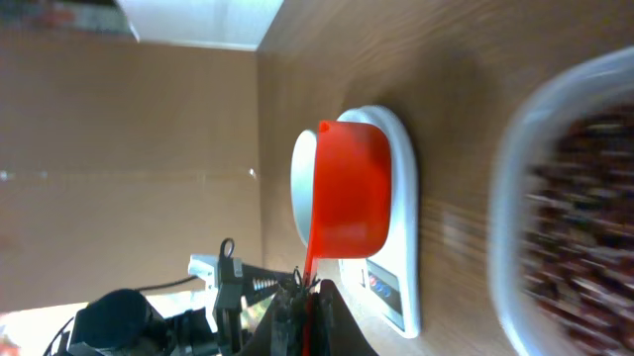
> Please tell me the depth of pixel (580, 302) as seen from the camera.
4.3 inches
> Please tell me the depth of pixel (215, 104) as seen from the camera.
42.8 inches
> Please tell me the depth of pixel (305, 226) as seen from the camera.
14.4 inches
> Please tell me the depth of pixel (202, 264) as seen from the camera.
14.0 inches
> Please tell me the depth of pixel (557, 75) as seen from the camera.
6.9 inches
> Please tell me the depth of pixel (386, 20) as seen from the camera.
13.2 inches
